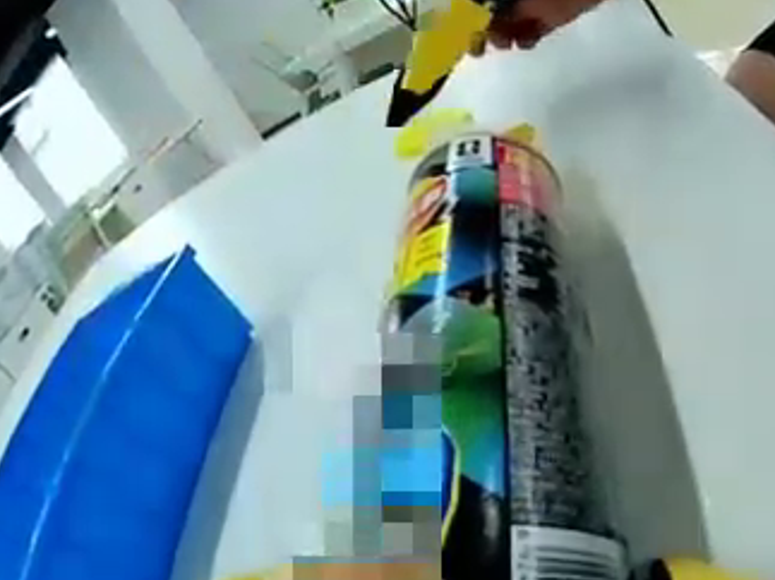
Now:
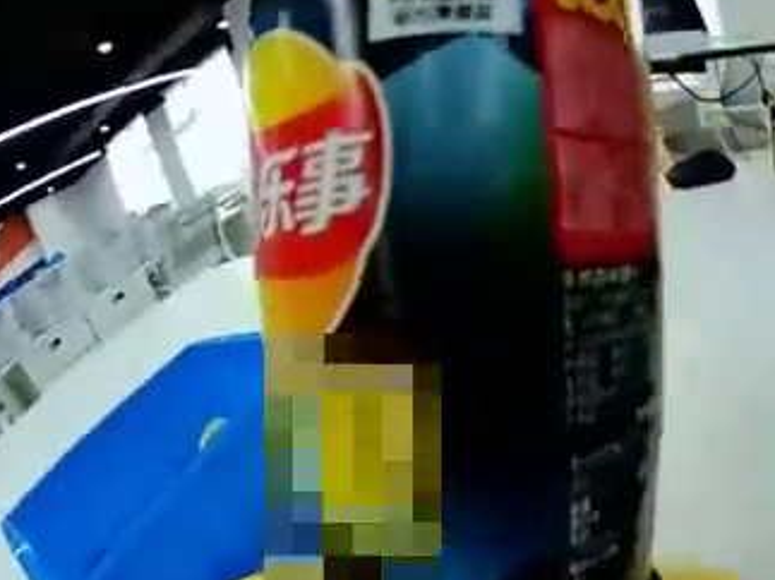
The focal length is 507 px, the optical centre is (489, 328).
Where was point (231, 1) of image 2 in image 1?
[54, 7]
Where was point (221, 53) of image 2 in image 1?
[57, 63]
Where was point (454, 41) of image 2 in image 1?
moved
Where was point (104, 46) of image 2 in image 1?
out of view
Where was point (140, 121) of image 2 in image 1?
out of view
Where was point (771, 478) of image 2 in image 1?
[666, 249]
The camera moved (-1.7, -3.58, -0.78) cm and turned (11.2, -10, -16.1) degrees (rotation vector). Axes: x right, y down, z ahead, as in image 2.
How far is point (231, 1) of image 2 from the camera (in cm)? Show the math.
Same point in image 1: (54, 7)
Lens distortion: too large to triangulate
Estimated depth ≈ 356.7 cm
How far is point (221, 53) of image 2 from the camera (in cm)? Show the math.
Same point in image 1: (57, 63)
Lens distortion: too large to triangulate
Estimated depth ≈ 415.7 cm
